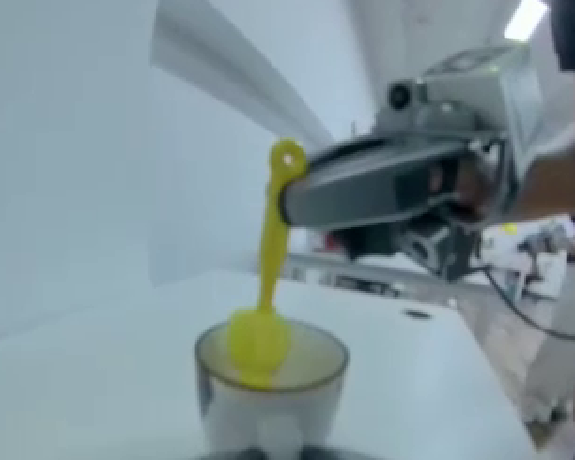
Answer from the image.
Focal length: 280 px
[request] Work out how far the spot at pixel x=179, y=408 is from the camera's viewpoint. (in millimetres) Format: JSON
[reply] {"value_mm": 193}
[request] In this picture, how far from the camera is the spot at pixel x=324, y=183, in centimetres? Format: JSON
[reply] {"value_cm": 13.3}
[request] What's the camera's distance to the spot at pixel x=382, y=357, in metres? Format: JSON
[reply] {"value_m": 0.309}
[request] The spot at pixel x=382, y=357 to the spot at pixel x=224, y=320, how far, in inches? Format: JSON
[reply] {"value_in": 9.1}
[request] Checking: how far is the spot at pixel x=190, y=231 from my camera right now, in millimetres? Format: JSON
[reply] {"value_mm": 909}
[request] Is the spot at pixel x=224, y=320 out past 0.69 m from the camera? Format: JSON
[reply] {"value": false}
